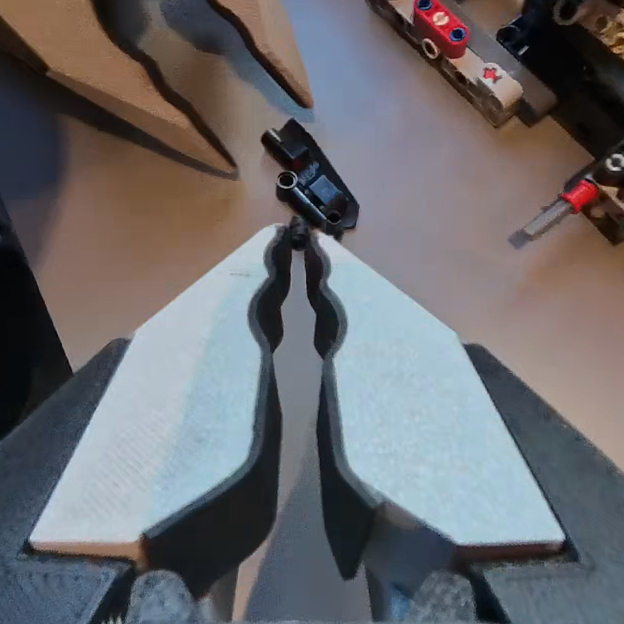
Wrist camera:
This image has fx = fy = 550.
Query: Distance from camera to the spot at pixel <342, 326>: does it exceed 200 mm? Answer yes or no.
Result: No.
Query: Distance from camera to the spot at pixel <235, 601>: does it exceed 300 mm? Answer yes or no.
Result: No.
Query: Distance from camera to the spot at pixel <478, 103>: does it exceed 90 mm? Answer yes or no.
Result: Yes.
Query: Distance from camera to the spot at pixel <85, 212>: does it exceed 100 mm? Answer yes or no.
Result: Yes.
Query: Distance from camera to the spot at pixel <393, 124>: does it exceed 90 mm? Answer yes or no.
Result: Yes.
